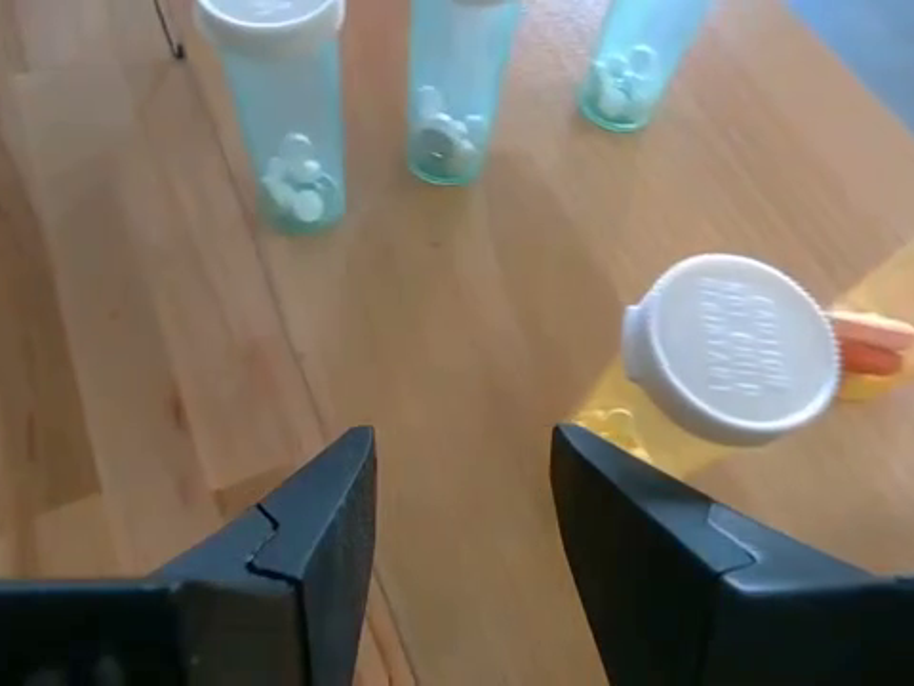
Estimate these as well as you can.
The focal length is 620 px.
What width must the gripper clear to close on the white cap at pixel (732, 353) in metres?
That'd be about 0.025 m.
